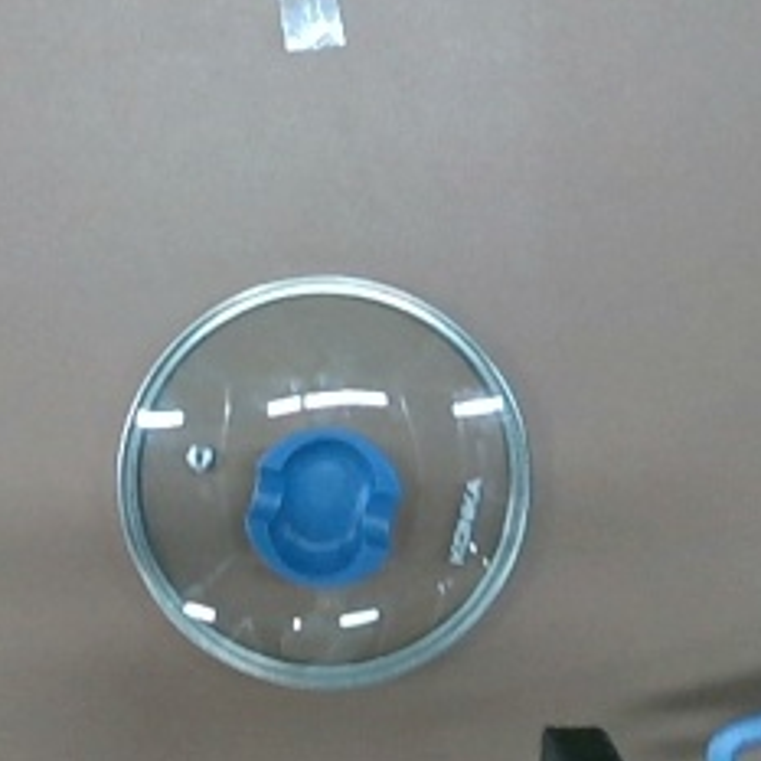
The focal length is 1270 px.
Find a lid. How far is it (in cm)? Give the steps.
Position in the image: (328, 485)
Edges: (181, 628), (469, 340)
Span in the image = sqrt((469 - 181)^2 + (628 - 340)^2) = 407 px
Real span: about 17.1 cm
Distance from the camera = focal length * real span / span in the image = 1270 * 17.1 / 407 = 53.4 cm
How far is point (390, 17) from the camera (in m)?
0.53
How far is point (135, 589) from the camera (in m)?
0.54
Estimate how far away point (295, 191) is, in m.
0.53
